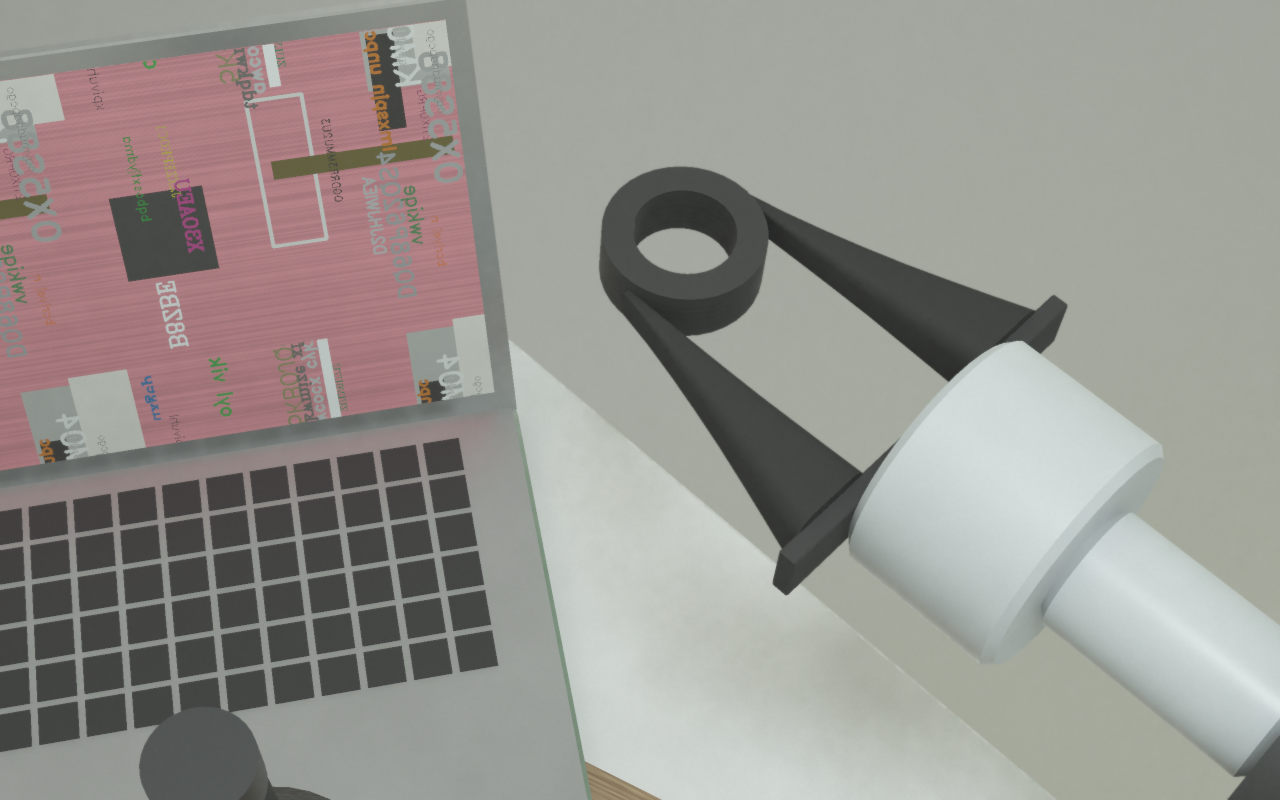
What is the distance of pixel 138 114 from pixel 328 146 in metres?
0.076

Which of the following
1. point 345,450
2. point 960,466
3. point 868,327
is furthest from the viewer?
point 868,327

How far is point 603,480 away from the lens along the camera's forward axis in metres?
0.915

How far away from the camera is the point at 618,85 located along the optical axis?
2037mm

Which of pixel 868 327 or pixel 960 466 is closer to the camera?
pixel 960 466

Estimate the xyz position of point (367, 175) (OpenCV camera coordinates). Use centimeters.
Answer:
(-11.2, -9.2, 84.4)

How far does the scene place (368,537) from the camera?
0.881 meters

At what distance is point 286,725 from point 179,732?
315 mm

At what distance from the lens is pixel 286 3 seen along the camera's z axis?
2089mm

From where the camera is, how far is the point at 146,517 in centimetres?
88.5

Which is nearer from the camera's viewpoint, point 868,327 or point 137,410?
point 137,410

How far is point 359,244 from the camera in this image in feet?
2.822

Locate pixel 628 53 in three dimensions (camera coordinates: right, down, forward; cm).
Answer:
(-1.2, -34.6, 205.9)

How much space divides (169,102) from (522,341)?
3.508 feet

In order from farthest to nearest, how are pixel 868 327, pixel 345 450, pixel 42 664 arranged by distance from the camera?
pixel 868 327
pixel 345 450
pixel 42 664

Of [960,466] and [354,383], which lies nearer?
[960,466]

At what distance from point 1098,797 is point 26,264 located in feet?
3.569

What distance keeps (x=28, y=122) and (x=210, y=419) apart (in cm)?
15.5

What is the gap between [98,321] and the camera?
857mm

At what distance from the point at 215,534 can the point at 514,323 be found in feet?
3.333

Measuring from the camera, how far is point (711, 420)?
0.598m

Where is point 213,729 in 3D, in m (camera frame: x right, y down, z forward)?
(-0.109, 0.084, 0.526)

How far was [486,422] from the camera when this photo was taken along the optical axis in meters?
0.913
